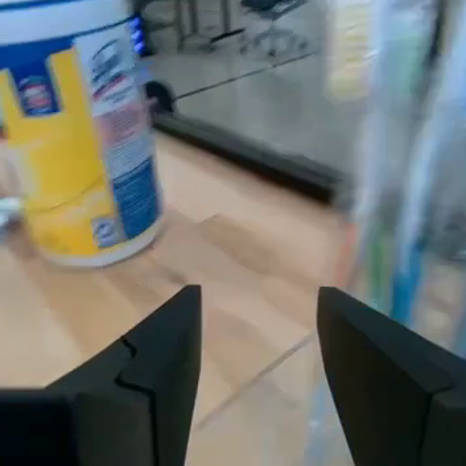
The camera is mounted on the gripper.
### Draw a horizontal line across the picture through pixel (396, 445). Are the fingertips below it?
no

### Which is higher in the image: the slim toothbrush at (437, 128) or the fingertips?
the slim toothbrush at (437, 128)

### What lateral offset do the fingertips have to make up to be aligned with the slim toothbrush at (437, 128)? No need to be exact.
49 mm right

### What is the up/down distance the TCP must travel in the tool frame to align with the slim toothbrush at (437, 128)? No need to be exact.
41 mm up

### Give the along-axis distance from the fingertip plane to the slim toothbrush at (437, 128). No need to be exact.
24 mm

